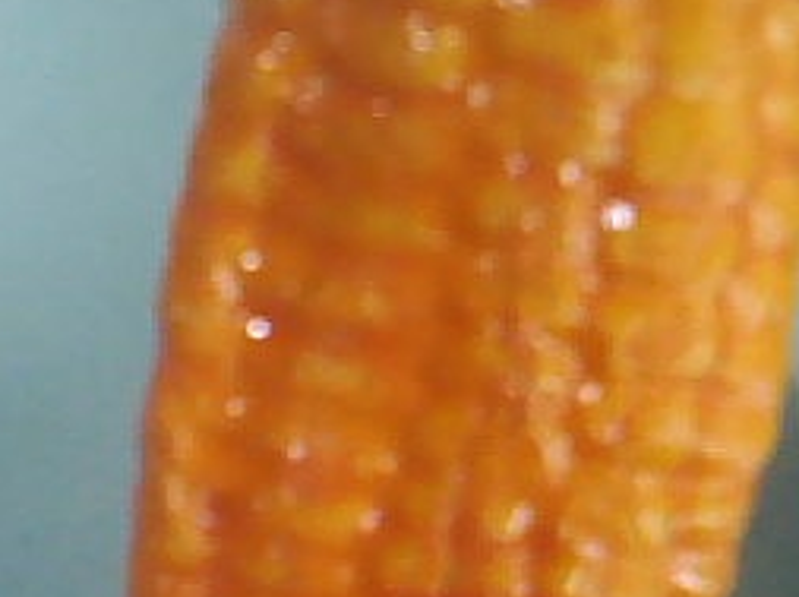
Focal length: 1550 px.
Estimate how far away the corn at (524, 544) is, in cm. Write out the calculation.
Real size ~ 3.7 cm
Endpoints: (142, 481), (731, 579)
Size in pixels = sqrt((731 - 142)**2 + (579 - 481)**2) = 597 px
Depth = focal length * real size / size in pixels = 1550 * 3.7 / 597 = 9.6 cm
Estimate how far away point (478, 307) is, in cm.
8.9
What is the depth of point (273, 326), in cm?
9.1
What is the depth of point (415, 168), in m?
0.09
